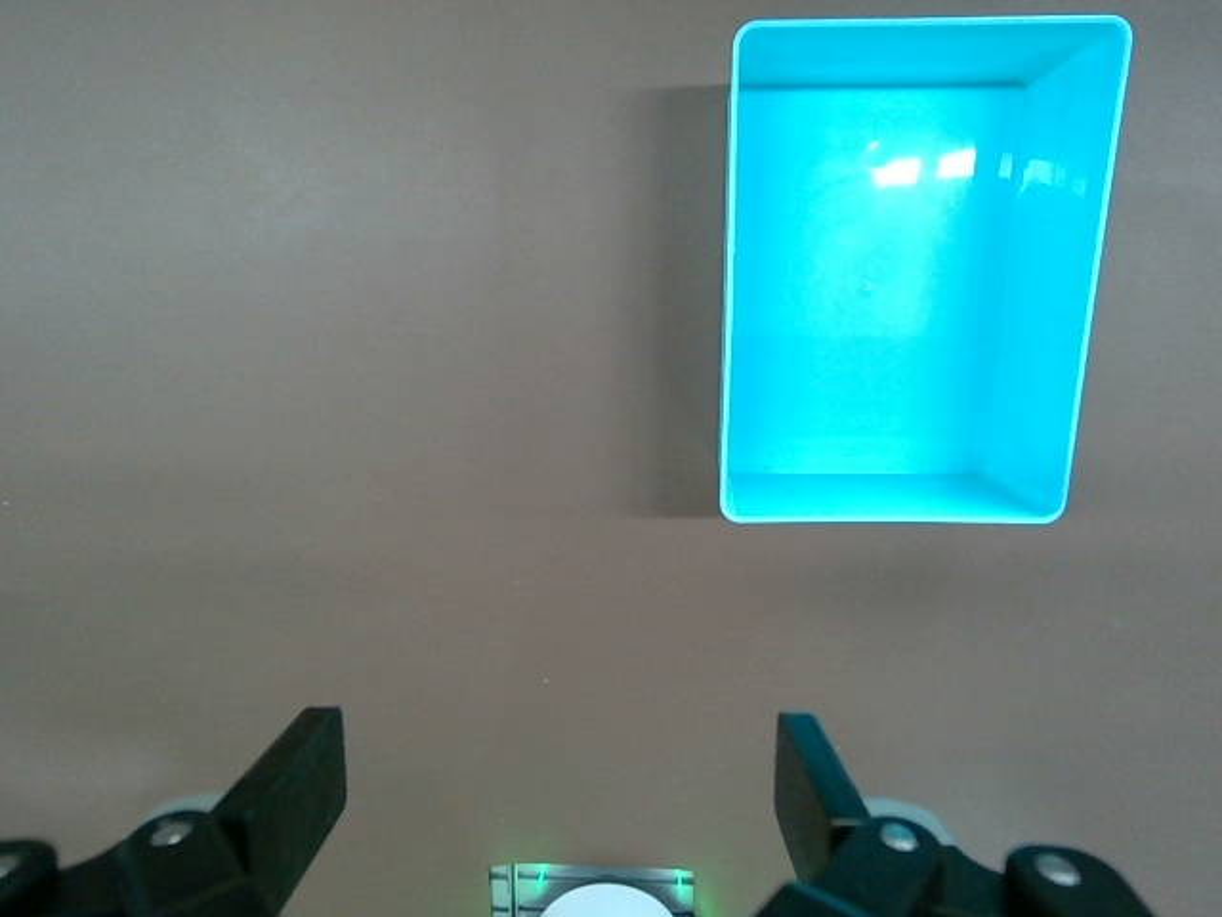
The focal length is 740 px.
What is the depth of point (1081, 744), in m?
0.663
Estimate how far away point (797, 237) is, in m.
0.571
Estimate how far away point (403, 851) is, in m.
0.709
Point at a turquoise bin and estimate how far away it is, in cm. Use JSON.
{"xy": [919, 176], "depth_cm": 55.8}
